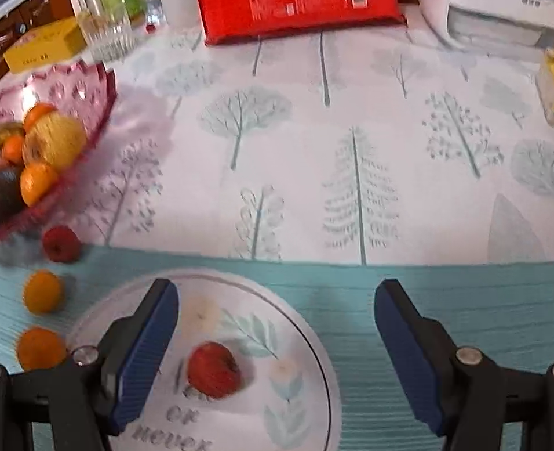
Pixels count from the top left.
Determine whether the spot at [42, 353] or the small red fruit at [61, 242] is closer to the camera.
The spot at [42, 353].
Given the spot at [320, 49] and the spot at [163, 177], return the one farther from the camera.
The spot at [320, 49].
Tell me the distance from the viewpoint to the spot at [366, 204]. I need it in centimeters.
28.0 centimeters.
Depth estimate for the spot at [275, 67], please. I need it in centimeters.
40.7 centimeters.
